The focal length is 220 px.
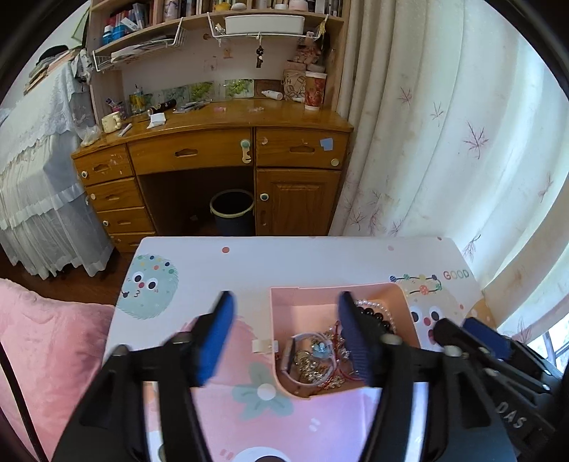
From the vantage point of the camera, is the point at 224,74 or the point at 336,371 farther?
the point at 224,74

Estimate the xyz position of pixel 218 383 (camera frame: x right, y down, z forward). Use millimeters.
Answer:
(-76, 167, 209)

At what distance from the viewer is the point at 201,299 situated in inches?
11.24

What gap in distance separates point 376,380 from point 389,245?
359 mm

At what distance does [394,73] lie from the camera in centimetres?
39.3

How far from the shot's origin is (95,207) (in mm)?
767

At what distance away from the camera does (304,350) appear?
239 millimetres

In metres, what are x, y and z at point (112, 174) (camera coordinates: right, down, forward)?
(-0.715, -0.278, 0.678)

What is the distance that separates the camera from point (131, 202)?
79.3cm

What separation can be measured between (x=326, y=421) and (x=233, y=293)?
211 mm

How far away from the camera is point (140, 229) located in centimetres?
91.1

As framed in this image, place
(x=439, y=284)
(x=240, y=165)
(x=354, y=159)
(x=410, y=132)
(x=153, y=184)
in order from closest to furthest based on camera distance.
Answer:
(x=439, y=284)
(x=410, y=132)
(x=354, y=159)
(x=240, y=165)
(x=153, y=184)

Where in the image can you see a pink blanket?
(47, 342)

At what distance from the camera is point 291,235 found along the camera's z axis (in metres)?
1.02

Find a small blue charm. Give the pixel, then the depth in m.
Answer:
(322, 349), 0.229 m

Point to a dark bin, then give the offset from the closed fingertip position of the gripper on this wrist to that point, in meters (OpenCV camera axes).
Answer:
(233, 213), offset (-0.259, -0.178, 0.989)

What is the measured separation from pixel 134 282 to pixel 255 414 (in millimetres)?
266

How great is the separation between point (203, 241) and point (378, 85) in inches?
24.39

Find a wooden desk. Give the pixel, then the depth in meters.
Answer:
[212, 149], 0.692 meters

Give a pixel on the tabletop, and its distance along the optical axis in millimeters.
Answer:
[284,259], 344 millimeters

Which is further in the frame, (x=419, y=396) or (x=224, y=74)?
(x=224, y=74)

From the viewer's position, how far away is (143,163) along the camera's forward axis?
679mm

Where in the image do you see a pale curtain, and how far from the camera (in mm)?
(444, 142), 282 mm
